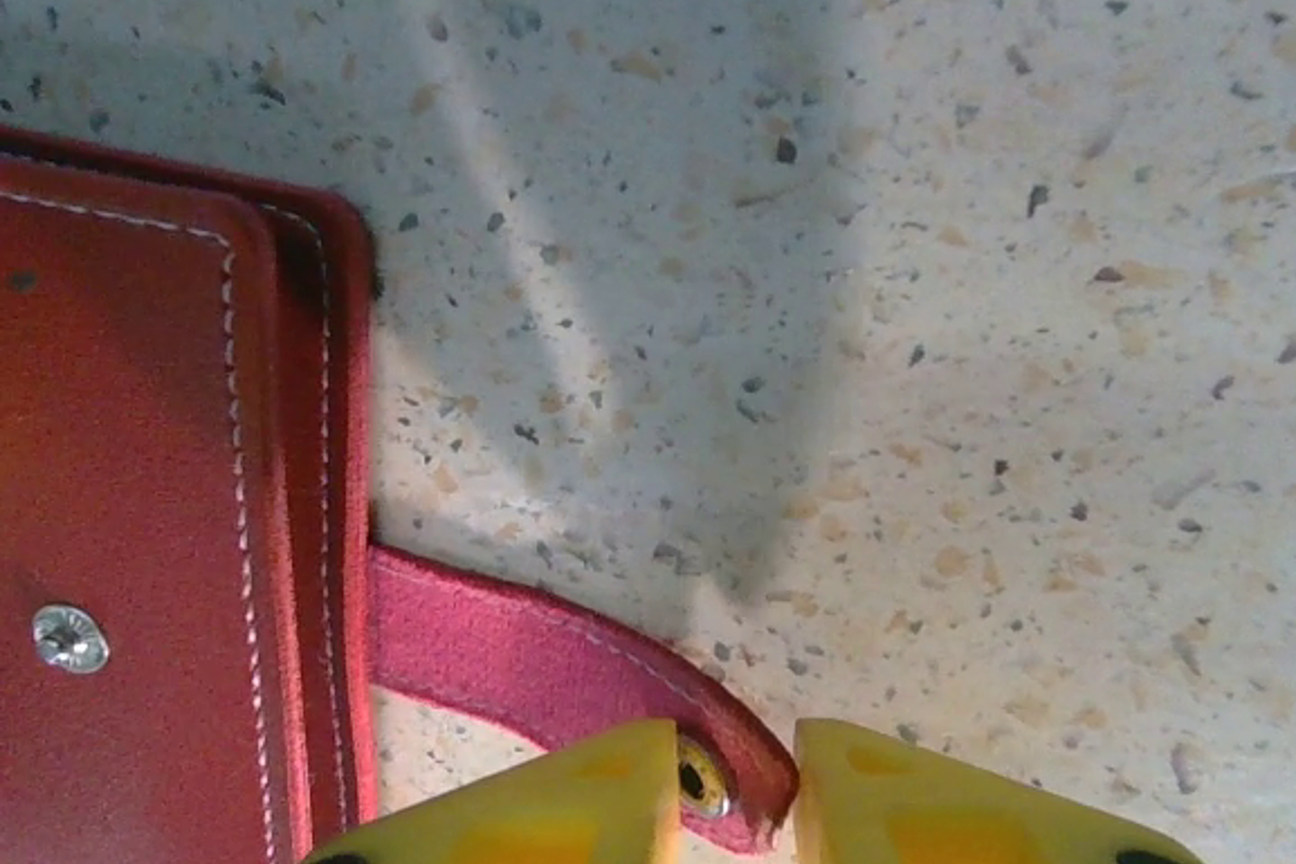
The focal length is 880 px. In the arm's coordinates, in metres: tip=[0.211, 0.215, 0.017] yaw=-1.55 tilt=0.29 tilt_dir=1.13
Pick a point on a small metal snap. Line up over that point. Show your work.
Small metal snap: at (72, 642)
Spot straight below the gripper: (742, 745)
Offset right in the picture ≈ -0.077 m
Offset up in the picture ≈ 0.009 m
Picture right, in the arm's axes = (cos(yaw), sin(yaw)) = (cos(-1.55), sin(-1.55)) = (0.021, -1.000)
Picture up, in the arm's axes = (-sin(yaw), cos(yaw)) = (1.000, 0.021)
Move = offset right · picture right + offset up · picture up = -0.077 · (0.021, -1.000) + 0.009 · (1.000, 0.021) = (0.007, 0.077) m
Goal = tip + move = (0.211, 0.215) + (0.007, 0.077) = (0.218, 0.292) m
Length of the move = √(0.007² + 0.077²) = 0.077 m
Lined up to begin with (within 0.02 m)? 0.077 ≥ 0.02, so no
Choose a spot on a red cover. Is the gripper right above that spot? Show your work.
Red cover: at (187, 304)
Spot straight below the gripper: (742, 745)
Offset right in the picture ≈ -0.048 m
Offset up in the picture ≈ 0.049 m
Picture right, in the arm's axes = (cos(yaw), sin(yaw)) = (cos(-1.55), sin(-1.55)) = (0.021, -1.000)
Picture up, in the arm's axes = (-sin(yaw), cos(yaw)) = (1.000, 0.021)
Move = offset right · picture right + offset up · picture up = -0.048 · (0.021, -1.000) + 0.049 · (1.000, 0.021) = (0.048, 0.049) m
Goal = tip + move = (0.211, 0.215) + (0.048, 0.049) = (0.259, 0.264) m
Length of the move = √(0.048² + 0.049²) = 0.069 m
Lined up (within 0.02 m)? 0.069 ≥ 0.02, so no
